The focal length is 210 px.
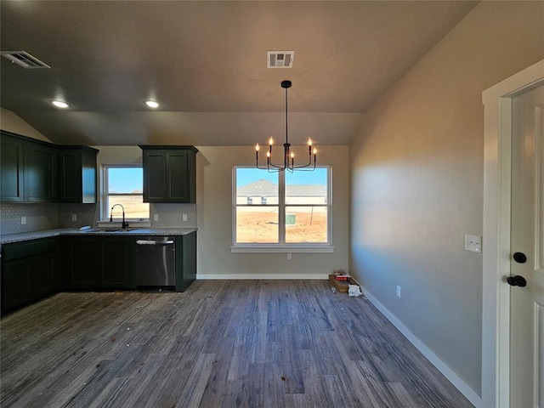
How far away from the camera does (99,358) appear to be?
2018 millimetres

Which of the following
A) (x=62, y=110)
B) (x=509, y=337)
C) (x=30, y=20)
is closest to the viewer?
(x=509, y=337)

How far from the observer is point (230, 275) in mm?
4137

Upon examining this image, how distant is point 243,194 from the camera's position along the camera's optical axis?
4.25 meters

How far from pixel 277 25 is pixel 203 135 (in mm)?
2518

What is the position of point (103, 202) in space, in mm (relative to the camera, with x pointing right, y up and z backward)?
(-3281, 25, -4180)

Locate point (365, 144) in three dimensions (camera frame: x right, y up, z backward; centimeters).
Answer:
(146, 92, -336)

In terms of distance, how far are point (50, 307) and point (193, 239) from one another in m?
2.06

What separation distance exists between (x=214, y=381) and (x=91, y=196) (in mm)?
4006

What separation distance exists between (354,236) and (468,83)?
269 centimetres

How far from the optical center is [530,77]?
3.90 ft

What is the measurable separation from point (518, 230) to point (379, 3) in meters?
1.76

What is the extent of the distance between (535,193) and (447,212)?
1.74 feet

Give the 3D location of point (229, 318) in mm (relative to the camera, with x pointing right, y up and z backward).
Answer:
(-534, -1451, -2729)

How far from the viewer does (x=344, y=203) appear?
418 cm

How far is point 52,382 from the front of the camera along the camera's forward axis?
1.75m

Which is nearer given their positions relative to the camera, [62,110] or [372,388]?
[372,388]

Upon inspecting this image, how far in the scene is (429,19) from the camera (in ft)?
5.35

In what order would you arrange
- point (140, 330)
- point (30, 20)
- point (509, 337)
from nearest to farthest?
point (509, 337) < point (30, 20) < point (140, 330)

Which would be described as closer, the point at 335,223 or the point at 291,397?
the point at 291,397

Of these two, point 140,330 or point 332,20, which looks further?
point 140,330

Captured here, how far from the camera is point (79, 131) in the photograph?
378cm

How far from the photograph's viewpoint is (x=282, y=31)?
1.74 metres
